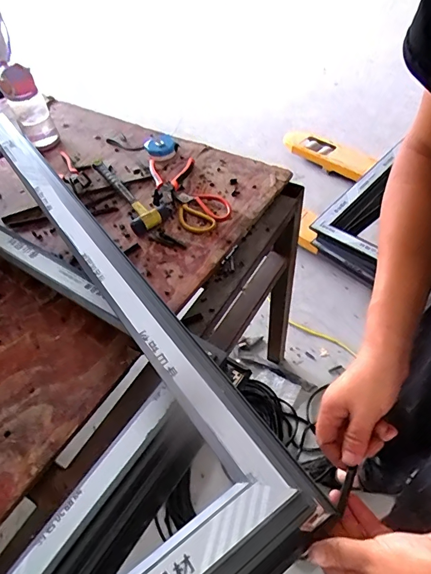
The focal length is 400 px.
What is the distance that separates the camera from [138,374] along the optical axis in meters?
0.61

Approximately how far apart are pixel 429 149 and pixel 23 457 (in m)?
0.60

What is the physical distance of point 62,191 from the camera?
0.66 m

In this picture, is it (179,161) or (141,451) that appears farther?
(179,161)

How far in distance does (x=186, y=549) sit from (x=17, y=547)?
29.0 centimetres

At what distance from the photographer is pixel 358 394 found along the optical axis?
395 mm

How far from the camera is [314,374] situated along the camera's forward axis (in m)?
1.38

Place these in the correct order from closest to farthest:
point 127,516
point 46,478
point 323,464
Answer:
point 127,516
point 46,478
point 323,464

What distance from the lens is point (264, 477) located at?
348mm

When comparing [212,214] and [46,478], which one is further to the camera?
[212,214]

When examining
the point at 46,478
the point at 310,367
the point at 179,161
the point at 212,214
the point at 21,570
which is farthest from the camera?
the point at 310,367

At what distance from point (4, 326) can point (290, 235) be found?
24.59 inches

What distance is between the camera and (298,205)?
2.821 ft

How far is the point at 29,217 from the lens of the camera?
0.83m

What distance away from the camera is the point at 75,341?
2.080 feet

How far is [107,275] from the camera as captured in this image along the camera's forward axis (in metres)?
0.51

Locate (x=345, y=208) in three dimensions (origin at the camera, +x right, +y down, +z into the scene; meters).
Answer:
(0.456, -0.277, 1.421)

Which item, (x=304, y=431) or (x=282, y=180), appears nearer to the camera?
(x=282, y=180)

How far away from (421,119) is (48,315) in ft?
1.93

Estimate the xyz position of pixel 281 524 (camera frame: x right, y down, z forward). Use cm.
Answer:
(5.5, 19.6, 33.2)

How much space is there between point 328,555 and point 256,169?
0.72 m

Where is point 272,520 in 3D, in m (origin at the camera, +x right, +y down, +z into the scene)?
(0.047, 0.190, 0.329)

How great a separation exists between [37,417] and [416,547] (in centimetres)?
47.5
